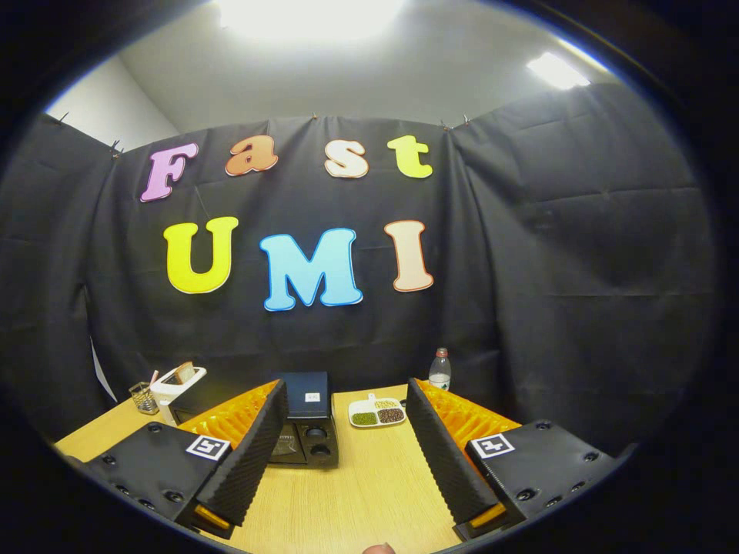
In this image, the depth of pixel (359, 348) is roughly 872 mm.
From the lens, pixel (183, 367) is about 536 mm away.
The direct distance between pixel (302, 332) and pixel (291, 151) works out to 866 mm.
